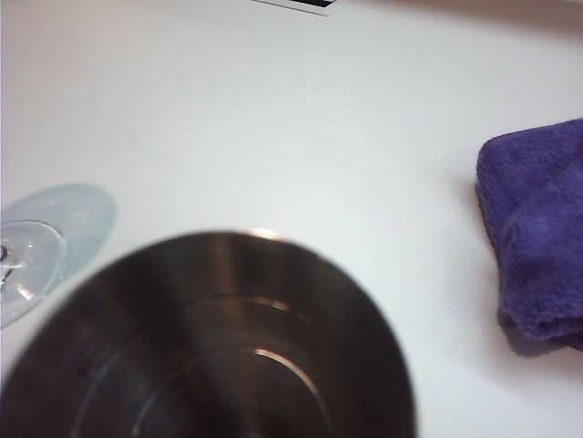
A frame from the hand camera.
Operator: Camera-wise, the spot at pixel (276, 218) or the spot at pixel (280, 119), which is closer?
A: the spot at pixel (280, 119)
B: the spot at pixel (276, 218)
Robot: B: the spot at pixel (276, 218)
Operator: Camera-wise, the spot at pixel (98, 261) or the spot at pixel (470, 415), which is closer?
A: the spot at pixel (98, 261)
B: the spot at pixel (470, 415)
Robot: B: the spot at pixel (470, 415)
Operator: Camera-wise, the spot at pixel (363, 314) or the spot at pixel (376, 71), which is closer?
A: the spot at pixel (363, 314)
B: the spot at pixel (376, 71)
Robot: A: the spot at pixel (363, 314)
